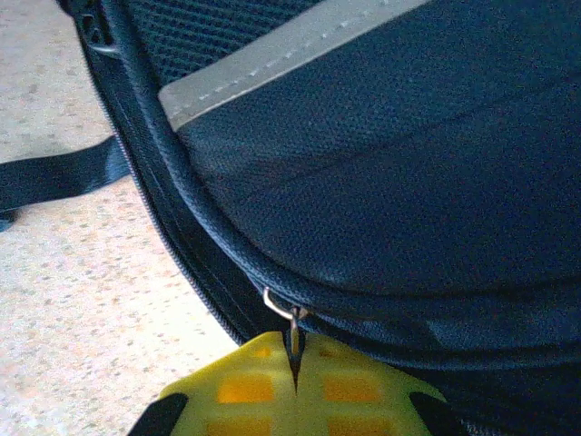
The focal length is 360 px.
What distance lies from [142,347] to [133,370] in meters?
0.015

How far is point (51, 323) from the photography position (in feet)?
0.690

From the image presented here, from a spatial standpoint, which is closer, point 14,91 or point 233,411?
point 233,411

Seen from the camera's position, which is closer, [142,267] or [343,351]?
[343,351]

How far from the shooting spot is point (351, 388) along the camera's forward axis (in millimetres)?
71

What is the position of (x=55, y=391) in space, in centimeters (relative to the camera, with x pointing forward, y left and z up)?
(21.2, 14.3, -10.3)

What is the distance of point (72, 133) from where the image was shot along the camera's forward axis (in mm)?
199

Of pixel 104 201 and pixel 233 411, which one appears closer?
pixel 233 411

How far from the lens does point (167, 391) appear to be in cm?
6.4

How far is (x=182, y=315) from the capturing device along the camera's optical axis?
19.1 cm

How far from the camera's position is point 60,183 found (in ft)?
0.647

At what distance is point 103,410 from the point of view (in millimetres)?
206

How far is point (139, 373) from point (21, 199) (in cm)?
11.7

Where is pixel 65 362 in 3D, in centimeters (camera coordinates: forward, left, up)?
(21.0, 13.5, -8.4)

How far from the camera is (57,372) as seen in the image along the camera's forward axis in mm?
211

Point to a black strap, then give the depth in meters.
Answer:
[54,177], 0.196 meters

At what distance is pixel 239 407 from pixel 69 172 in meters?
0.188

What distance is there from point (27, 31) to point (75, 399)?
216mm
